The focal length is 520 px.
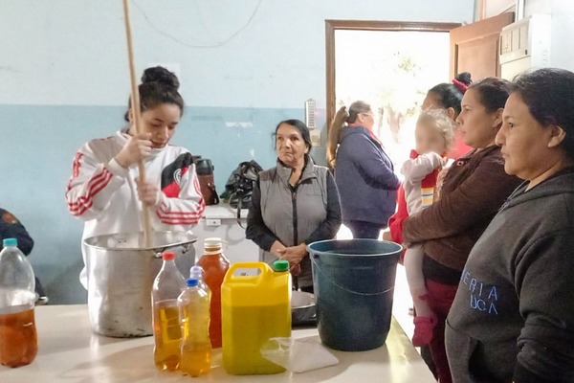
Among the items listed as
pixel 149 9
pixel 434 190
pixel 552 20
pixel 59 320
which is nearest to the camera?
pixel 59 320

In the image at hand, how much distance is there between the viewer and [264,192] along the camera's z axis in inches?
86.7

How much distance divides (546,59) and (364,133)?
108 centimetres

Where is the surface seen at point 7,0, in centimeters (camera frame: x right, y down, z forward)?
(-173, -118, 322)

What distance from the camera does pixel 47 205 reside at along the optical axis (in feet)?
11.0

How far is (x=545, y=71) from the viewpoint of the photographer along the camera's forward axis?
1.08 meters

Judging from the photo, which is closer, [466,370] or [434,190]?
[466,370]

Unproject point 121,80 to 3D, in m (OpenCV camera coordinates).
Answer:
(-1.07, -0.72, 3.38)

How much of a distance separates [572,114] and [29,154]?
3.19 metres

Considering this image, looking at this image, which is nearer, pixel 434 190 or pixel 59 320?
pixel 59 320

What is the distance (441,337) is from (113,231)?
1103 millimetres

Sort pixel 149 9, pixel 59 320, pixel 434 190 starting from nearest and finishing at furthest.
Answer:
pixel 59 320
pixel 434 190
pixel 149 9

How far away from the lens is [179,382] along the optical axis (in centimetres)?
105

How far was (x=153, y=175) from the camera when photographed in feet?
5.66

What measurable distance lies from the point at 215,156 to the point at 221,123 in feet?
0.76

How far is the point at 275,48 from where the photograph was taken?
139 inches

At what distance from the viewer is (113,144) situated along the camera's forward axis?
1.66 m

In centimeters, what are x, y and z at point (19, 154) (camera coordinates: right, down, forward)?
(-170, -23, 331)

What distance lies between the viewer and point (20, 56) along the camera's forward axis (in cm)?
327

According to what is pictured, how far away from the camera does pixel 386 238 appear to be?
2.14m

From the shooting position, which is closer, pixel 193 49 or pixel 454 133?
pixel 454 133

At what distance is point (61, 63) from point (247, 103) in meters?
1.20

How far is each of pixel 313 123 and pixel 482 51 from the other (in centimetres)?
118
